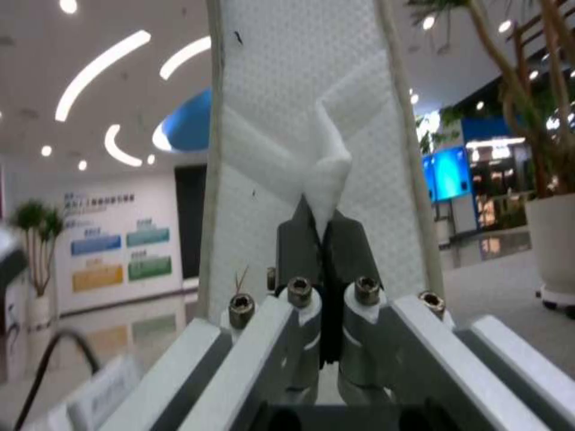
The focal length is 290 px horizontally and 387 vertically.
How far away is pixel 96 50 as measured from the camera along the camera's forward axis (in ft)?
11.838

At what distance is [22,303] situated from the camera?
5.211 m

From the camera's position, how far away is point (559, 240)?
1392 millimetres

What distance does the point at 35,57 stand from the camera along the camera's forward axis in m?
3.563

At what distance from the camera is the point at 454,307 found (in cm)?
190.5

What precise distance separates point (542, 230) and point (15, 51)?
5.184 metres

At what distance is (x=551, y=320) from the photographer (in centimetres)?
140.0

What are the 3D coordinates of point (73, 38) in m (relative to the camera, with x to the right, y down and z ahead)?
(-2.547, -1.575, 3.412)

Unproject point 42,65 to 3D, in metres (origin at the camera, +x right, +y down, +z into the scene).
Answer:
(-3.140, -1.427, 3.666)

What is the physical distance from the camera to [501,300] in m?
1.824

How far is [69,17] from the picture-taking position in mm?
3191

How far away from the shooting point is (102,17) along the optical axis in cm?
325.7

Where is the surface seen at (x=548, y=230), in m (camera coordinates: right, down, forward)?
(1.291, 0.061, 1.422)
